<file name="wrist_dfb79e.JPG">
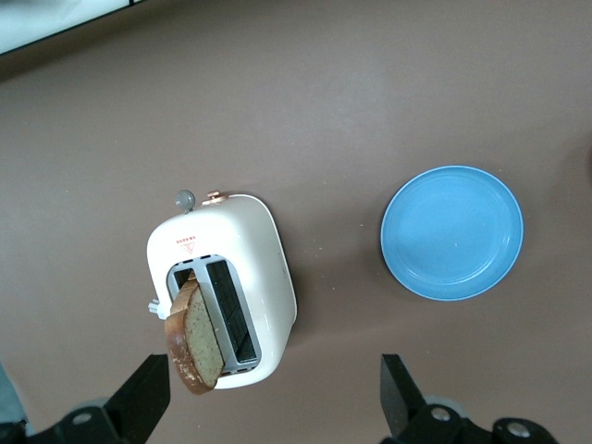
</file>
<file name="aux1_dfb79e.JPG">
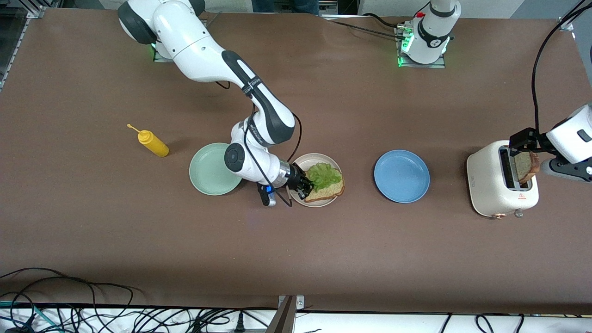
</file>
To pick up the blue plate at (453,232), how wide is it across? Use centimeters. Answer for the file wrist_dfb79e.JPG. approx. 20.1 centimetres
